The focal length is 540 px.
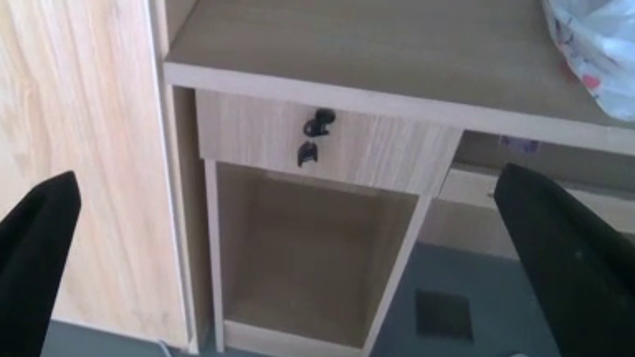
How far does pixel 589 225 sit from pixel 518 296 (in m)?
1.219

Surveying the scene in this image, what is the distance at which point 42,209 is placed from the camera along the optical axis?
10.5cm

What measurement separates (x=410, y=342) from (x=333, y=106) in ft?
2.349

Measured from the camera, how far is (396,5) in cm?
68.9

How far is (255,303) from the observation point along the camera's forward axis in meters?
1.022

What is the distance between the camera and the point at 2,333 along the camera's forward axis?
0.082 metres

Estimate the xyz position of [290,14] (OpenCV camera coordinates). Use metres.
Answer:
(-0.034, -0.192, 0.652)

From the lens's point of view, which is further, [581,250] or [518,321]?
[518,321]

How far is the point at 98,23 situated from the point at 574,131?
0.489 metres

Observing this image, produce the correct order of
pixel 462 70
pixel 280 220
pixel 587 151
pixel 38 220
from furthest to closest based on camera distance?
pixel 280 220 > pixel 587 151 > pixel 462 70 > pixel 38 220

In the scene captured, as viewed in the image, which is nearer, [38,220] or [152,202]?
[38,220]

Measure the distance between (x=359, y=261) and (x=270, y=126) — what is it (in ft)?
1.844

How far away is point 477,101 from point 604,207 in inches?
8.31

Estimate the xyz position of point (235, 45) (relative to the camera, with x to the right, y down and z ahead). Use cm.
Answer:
(-9.2, -14.5, 59.9)

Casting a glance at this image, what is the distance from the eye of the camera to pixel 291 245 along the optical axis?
1.117 meters

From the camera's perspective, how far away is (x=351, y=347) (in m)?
0.993

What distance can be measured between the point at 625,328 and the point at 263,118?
21.27 inches

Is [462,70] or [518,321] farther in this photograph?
[518,321]

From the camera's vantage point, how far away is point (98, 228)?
2.503 ft

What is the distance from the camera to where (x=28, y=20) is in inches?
21.10

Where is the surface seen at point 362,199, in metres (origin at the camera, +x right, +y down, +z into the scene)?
(0.096, 0.051, 1.220)

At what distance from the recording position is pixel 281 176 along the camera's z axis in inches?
47.93

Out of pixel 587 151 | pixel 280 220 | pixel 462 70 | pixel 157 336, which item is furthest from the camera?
pixel 280 220
